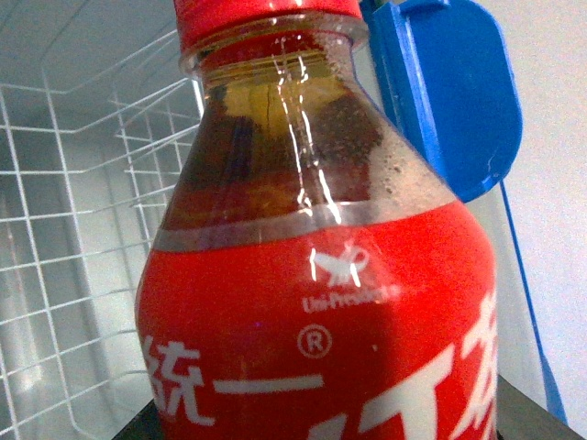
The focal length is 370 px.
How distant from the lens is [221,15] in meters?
0.06

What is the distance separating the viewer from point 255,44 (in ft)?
0.20

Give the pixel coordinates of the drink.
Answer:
(312,303)

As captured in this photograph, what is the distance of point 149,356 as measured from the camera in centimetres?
7.0
